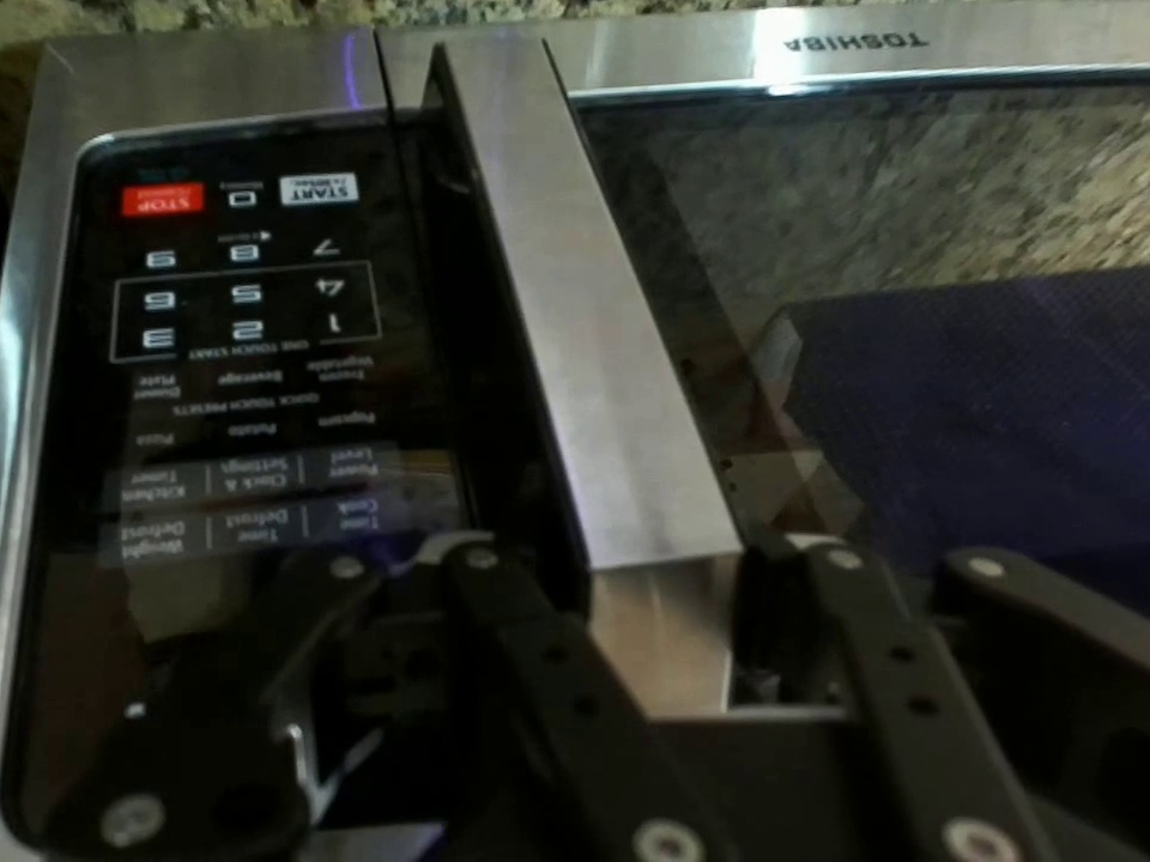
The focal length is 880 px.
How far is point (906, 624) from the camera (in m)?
0.104
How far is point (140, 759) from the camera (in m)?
0.087
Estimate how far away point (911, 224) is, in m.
0.235
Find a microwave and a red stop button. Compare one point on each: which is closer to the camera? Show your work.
Microwave: pixel (606, 295), depth ≈ 15.6 cm
Red stop button: pixel (169, 199), depth ≈ 22.0 cm
Depths: 15.6 < 22.0
Answer: microwave
